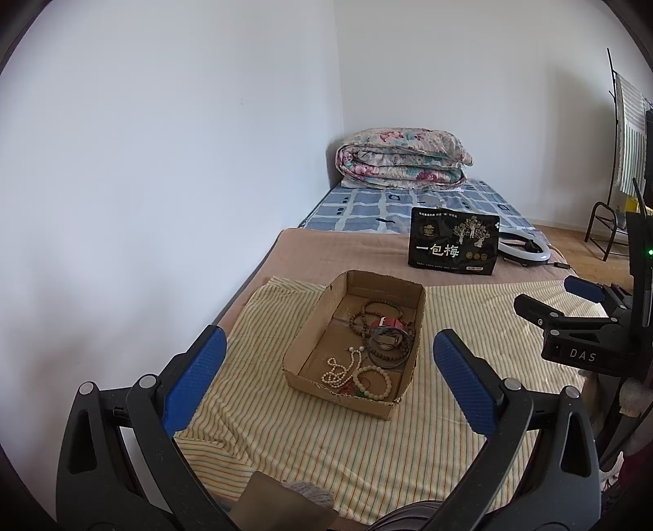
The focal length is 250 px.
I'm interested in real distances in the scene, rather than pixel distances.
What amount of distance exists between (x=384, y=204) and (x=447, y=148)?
1.560 ft

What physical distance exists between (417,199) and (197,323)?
1.037m

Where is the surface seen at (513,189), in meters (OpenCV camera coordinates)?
(1.404, -0.523, 1.476)

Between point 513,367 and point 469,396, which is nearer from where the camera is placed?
point 469,396

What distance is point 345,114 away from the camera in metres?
1.535

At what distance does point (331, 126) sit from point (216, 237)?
1083mm

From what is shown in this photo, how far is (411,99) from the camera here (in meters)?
1.381

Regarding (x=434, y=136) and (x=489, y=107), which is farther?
(x=489, y=107)

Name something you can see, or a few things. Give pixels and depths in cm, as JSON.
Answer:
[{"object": "cardboard box", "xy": [310, 343], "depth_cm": 40.1}]

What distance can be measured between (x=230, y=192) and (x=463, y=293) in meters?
0.570

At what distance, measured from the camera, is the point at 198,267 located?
44.5cm

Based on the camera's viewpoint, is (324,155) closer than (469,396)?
No

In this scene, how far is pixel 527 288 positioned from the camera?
0.482m

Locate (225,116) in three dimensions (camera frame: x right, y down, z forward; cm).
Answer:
(-22.4, -31.0, 45.4)

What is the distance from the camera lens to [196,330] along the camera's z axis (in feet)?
1.452

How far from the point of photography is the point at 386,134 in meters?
1.167

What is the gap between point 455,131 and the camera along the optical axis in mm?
1413

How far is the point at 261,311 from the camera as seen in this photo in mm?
499
